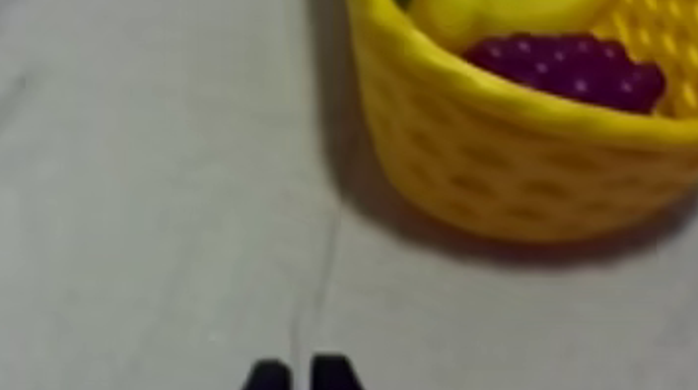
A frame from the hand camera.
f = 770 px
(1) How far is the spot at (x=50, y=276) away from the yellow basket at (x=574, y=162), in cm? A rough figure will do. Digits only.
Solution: 19
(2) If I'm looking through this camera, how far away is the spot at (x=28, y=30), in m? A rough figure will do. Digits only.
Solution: 0.32
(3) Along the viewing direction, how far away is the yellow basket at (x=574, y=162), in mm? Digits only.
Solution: 233
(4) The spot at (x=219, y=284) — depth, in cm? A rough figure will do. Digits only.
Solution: 28
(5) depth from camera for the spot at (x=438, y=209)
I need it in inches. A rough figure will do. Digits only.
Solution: 11
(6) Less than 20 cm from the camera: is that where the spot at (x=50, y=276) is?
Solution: No.
